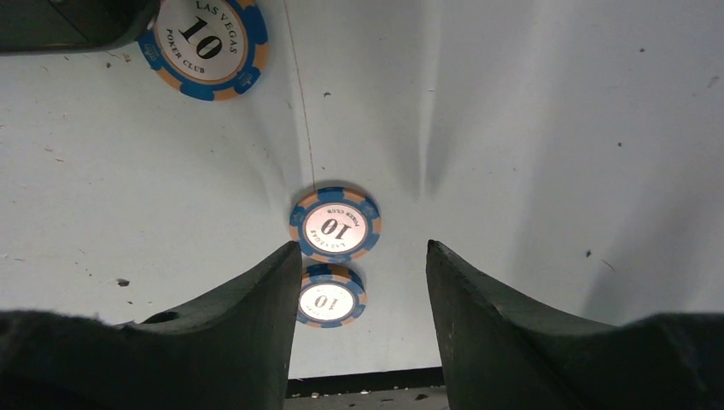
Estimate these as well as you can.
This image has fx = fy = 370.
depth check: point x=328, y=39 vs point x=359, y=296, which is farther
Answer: Point x=359, y=296.
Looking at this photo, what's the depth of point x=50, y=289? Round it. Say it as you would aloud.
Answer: Seventeen centimetres.
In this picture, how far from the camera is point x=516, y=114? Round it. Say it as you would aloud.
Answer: Fourteen centimetres.
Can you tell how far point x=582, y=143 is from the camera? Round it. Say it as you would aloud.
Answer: Fifteen centimetres.
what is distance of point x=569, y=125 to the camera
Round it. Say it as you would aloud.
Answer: Fourteen centimetres.
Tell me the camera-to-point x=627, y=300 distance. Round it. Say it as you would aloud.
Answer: Twenty-one centimetres.
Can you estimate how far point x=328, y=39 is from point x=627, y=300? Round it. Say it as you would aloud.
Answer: Twenty-one centimetres.
